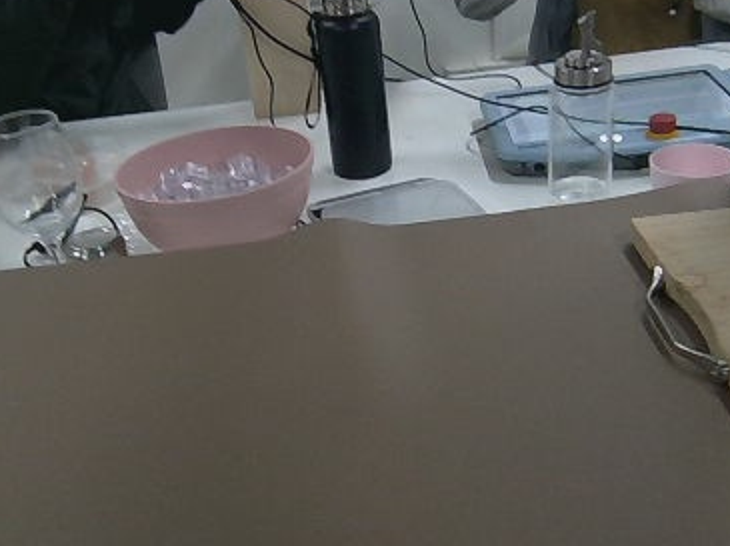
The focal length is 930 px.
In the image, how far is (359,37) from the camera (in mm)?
993

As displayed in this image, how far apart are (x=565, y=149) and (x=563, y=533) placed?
1.638 feet

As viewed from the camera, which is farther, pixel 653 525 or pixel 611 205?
pixel 611 205

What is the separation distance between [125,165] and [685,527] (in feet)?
2.161

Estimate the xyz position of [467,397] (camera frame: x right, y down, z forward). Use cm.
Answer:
(5.7, 7.0, 52.4)

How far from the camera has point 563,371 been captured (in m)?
0.537

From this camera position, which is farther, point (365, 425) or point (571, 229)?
point (571, 229)

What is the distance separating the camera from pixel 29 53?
128.4cm

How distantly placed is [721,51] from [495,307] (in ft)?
2.895

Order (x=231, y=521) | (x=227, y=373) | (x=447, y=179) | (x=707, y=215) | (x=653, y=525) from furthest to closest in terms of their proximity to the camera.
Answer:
(x=447, y=179) → (x=707, y=215) → (x=227, y=373) → (x=231, y=521) → (x=653, y=525)

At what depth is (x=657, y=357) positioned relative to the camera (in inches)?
21.24

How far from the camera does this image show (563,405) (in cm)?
51.0

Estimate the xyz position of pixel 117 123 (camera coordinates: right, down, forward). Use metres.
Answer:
(-0.365, -0.221, 1.359)

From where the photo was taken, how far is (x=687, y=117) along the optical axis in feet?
3.444

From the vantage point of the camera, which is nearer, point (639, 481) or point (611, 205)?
point (639, 481)

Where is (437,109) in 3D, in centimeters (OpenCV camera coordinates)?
(9.8, -22.4, 126.8)

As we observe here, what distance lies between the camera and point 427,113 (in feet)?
4.120

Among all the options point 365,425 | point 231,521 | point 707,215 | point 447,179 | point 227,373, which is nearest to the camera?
point 231,521

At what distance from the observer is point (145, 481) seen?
1.604 ft

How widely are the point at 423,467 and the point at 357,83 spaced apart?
0.620 m

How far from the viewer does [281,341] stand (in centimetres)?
59.5

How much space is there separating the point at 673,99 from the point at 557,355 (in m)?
0.655

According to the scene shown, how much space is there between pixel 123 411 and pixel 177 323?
0.310 feet
